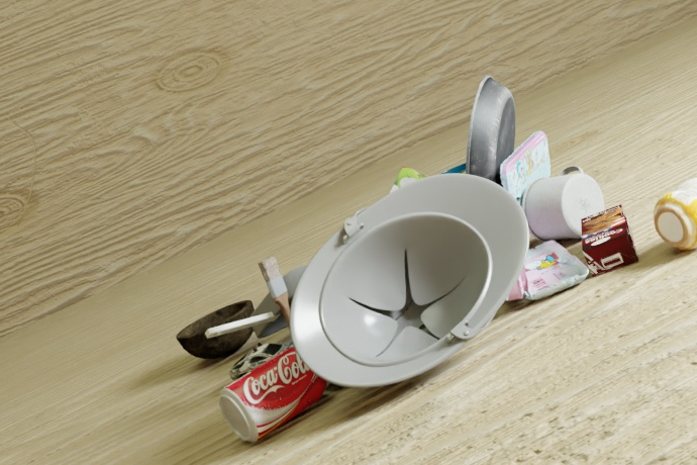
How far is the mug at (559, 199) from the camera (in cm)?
117.5
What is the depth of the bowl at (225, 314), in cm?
137.0
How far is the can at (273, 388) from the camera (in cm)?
95.9
